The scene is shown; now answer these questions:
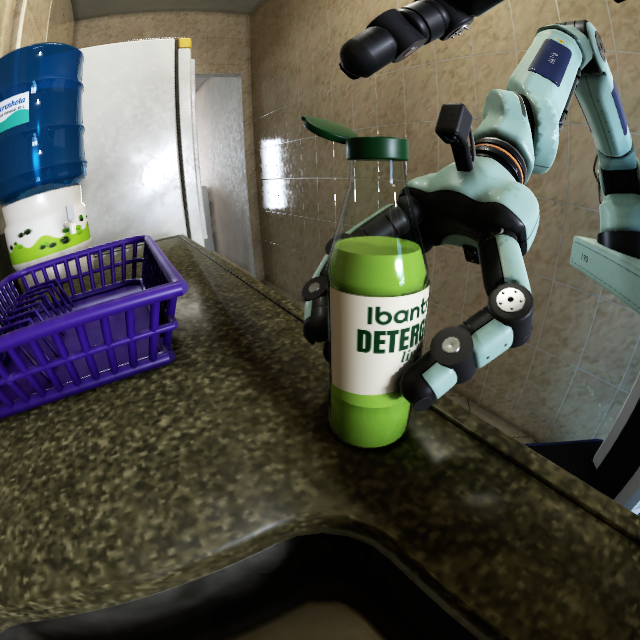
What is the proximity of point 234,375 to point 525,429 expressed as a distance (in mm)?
1509

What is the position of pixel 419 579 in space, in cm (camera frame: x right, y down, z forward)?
(5.4, 14.2, 13.3)

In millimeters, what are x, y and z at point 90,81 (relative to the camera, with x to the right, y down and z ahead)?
(-801, -832, 713)

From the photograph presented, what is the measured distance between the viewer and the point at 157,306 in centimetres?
25.5

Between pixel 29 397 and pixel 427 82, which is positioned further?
pixel 427 82

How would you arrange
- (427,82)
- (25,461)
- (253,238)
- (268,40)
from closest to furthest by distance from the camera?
(25,461), (427,82), (268,40), (253,238)

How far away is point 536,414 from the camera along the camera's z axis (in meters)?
1.20

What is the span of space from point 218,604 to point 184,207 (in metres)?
1.23

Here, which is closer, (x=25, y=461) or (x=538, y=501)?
(x=538, y=501)

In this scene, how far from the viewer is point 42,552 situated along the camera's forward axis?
0.11 meters

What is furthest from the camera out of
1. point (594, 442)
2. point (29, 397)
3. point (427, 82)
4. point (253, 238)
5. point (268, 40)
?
point (253, 238)

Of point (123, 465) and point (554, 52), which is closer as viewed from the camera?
point (123, 465)

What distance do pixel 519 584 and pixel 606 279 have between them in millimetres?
685

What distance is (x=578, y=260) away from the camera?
2.021ft

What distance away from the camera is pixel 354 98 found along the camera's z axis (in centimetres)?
157.3

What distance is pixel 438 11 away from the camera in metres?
0.11

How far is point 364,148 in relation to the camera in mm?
135

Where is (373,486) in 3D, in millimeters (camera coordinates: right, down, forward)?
(32, 100, 176)

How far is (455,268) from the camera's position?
1.42 meters

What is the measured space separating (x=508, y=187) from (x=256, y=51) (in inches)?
127.01

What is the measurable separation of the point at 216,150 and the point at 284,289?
7.215ft

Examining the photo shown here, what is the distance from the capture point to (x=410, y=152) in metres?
1.41
